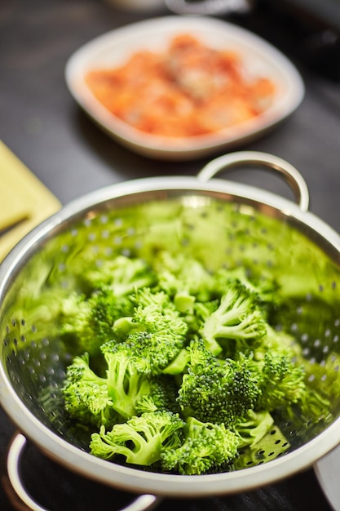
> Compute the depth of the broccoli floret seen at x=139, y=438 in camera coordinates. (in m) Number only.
0.495
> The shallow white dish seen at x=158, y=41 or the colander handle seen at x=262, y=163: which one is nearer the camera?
colander handle
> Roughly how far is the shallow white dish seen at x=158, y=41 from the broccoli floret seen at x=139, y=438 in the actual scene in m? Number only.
0.542
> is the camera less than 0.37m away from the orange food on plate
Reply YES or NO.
NO.
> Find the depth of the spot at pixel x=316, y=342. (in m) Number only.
0.572
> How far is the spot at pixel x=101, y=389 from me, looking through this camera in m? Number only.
0.515
